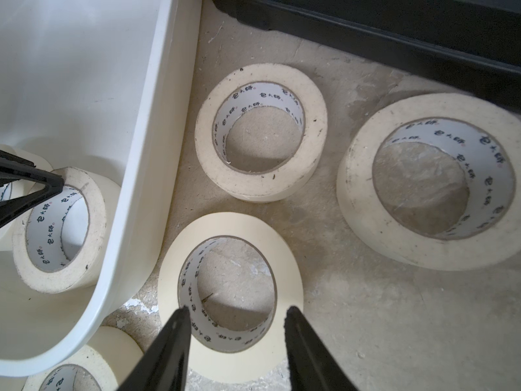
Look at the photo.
- Treated as a south-up map, would the art tape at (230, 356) lie to the north of the roll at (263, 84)?
- Yes
- If the items were numbered upward starting from the bottom of the picture, which of the roll or the art tape gets the smaller number?
- The art tape
